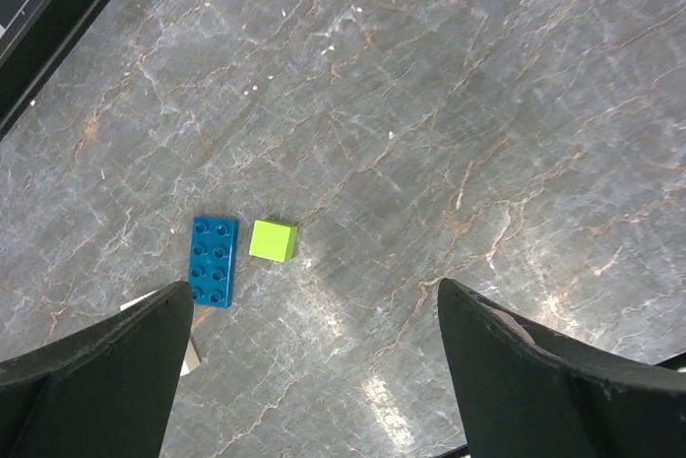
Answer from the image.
Which border of the frame, right or left, lies nearest the blue block near (212, 240)? left
Is the blue block near (212, 240) closer to the left or right edge of the photo? left
